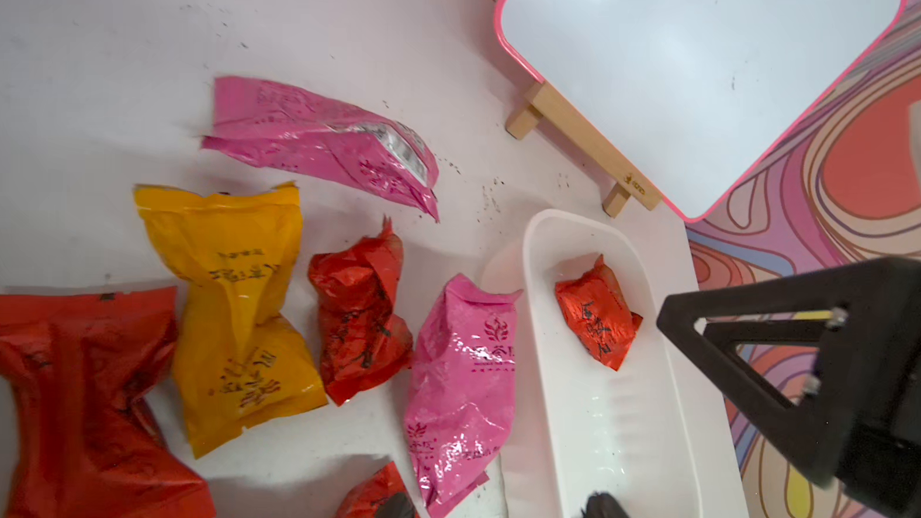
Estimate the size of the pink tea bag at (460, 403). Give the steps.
Real span ≈ 12.1 cm
Opposite edges: (445, 516), (477, 287)
Span in pixels = √((477 - 445)² + (516 - 287)²) = 231 px
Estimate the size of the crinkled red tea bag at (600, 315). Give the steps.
Real span ≈ 7.7 cm
Opposite edges: (577, 279), (626, 354)
Span in pixels = √((626 - 577)² + (354 - 279)²) = 90 px
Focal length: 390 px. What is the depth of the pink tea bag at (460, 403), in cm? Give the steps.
Distance = focal length × real span / span in pixels = 390 × 12.1 / 231 = 20.4 cm
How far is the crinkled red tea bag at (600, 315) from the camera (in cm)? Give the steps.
Distance = focal length × real span / span in pixels = 390 × 7.7 / 90 = 33.4 cm
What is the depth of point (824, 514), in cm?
50.3
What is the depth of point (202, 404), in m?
0.152
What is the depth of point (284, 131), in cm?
19.0
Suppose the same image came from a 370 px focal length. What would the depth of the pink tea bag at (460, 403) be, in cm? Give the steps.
Distance = focal length × real span / span in pixels = 370 × 12.1 / 231 = 19.4 cm
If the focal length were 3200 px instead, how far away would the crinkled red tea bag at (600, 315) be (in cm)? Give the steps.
Distance = focal length × real span / span in pixels = 3200 × 7.7 / 90 = 273.8 cm
